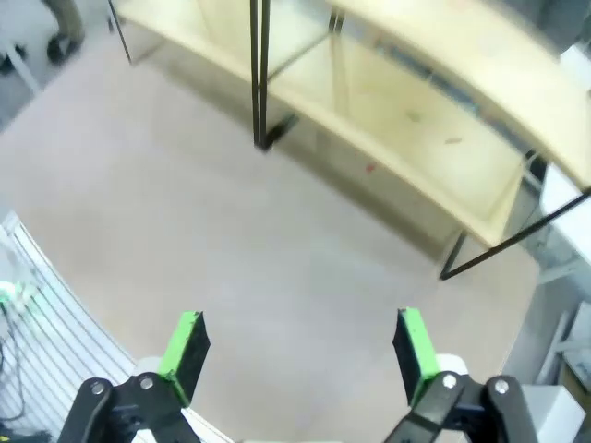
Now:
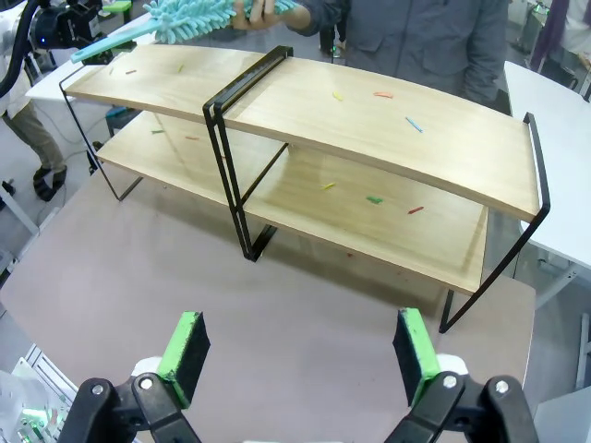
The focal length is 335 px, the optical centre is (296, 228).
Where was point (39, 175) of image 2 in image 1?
[55, 41]
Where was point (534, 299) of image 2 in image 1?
[536, 278]
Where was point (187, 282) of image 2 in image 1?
[187, 161]
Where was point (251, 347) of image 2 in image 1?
[241, 243]
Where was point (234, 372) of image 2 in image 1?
[216, 266]
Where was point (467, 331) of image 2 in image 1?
[466, 286]
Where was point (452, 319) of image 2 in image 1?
[457, 269]
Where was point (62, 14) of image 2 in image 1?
out of view
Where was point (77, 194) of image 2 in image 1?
[89, 55]
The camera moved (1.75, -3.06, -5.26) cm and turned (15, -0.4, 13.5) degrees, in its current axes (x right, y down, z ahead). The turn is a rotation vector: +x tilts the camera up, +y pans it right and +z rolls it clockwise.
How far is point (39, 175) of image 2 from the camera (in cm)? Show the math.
Match in image 1: (55, 41)
Lens distortion: too large to triangulate
Depth ~ 193.7 cm
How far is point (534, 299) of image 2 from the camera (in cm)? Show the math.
Match in image 1: (536, 278)
Lens distortion: too large to triangulate
Depth ~ 57.9 cm
